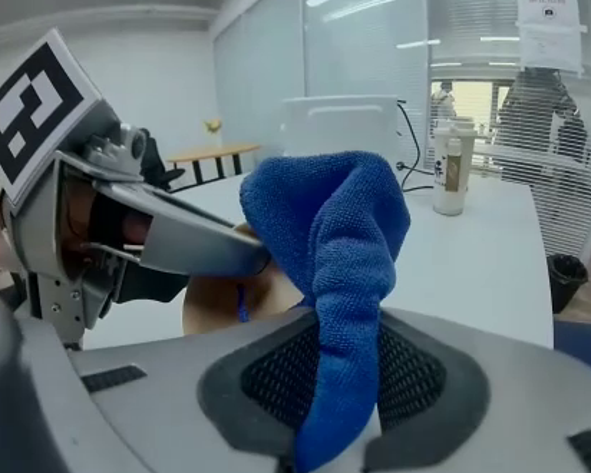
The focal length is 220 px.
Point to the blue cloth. (329,247)
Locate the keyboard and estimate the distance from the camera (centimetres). I can't tell, because I don't see any keyboard.
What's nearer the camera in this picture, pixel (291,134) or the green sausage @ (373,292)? I don't see a green sausage.
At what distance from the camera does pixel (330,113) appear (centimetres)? 46.9 cm
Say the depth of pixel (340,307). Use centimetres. 8.2 cm
